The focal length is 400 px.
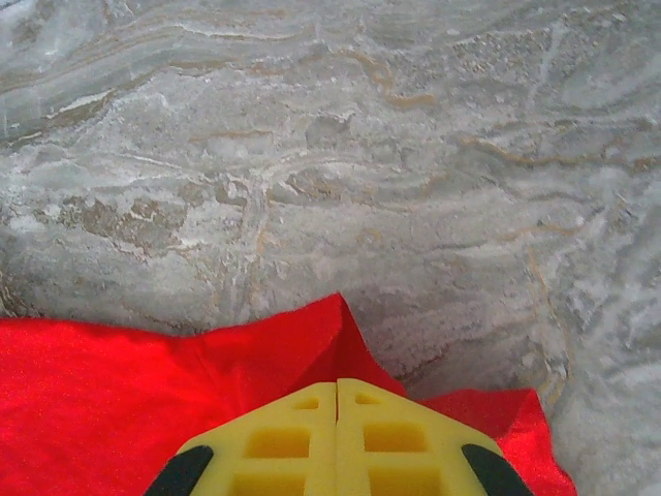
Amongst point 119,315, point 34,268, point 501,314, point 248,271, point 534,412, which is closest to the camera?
point 534,412

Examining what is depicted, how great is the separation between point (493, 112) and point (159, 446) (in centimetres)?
32.3

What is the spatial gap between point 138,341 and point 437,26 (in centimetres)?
29.9

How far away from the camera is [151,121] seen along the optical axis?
1.016ft

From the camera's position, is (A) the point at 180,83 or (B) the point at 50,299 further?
(B) the point at 50,299

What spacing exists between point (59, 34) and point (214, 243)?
0.766ft

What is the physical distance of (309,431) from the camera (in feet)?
0.23

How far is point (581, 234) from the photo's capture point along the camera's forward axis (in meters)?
0.23

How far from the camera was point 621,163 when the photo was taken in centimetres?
22.5

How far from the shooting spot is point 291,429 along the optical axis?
0.234 feet

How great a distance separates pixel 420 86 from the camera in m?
0.26

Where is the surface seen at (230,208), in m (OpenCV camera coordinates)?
(-0.072, -0.029, 0.289)

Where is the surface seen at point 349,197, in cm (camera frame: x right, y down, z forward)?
(1.2, -3.3, 26.6)

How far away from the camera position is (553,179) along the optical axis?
0.769 feet

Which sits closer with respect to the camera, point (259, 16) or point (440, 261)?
point (440, 261)

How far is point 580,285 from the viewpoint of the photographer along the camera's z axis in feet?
0.75

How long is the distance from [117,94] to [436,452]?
35.4 centimetres

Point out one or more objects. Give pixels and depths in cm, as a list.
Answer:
- t-shirt (123, 393): 30.1 cm
